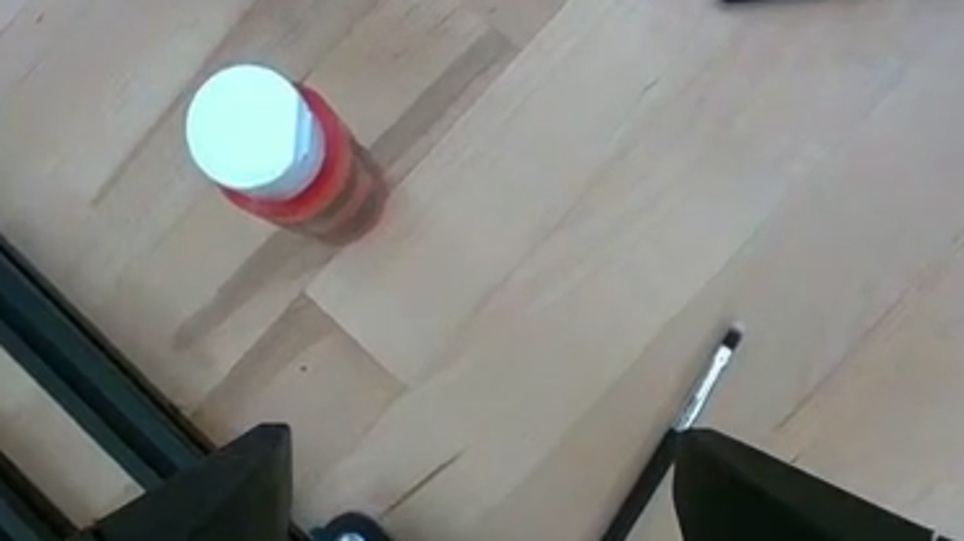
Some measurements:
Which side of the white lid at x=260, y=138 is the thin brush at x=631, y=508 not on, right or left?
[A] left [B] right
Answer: A
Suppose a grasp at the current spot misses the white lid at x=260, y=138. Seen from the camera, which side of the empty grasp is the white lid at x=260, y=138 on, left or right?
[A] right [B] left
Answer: B
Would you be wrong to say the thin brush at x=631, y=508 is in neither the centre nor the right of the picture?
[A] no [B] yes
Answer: B
